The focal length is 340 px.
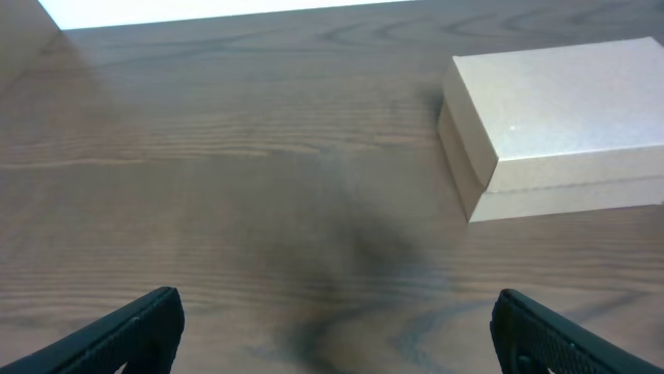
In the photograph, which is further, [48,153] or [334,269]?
[48,153]

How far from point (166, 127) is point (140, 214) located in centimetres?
13.9

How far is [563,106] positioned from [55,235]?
0.520 metres

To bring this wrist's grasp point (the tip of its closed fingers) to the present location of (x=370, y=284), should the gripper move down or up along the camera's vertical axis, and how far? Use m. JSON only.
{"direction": "down", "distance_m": 0.054}

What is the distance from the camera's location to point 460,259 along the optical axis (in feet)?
1.030

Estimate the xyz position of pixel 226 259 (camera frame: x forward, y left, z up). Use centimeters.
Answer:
(33.4, 10.8, -7.1)

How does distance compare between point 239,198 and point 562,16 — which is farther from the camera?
point 562,16

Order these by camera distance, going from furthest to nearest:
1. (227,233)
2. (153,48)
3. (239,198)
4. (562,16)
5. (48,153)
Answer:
(153,48) → (562,16) → (48,153) → (239,198) → (227,233)

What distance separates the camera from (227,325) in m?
0.297

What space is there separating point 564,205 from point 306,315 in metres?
0.267

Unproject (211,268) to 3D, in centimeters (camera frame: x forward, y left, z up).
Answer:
(33.0, 12.2, -8.0)

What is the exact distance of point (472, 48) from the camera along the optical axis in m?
0.501

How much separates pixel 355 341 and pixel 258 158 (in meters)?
0.234

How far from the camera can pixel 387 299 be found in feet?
0.978

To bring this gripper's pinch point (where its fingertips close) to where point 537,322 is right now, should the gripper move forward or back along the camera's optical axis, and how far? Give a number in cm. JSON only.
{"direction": "back", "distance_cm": 2.1}

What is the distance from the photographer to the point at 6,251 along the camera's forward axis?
36.1 centimetres

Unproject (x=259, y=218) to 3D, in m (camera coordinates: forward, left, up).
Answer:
(0.358, 0.080, -0.033)

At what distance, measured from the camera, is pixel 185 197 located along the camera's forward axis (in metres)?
0.383

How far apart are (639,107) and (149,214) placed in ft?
1.553

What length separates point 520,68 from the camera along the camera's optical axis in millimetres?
308

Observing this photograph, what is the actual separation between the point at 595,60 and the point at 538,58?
1.89 inches

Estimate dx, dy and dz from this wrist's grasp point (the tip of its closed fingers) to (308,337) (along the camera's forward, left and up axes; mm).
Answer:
(190, 21, -94)

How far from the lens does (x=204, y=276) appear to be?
325 mm

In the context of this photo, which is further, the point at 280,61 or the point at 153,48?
the point at 153,48

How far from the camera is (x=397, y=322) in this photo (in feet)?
0.939

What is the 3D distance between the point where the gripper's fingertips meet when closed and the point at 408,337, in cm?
21.4

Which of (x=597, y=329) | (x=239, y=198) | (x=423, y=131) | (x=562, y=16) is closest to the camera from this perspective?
(x=597, y=329)
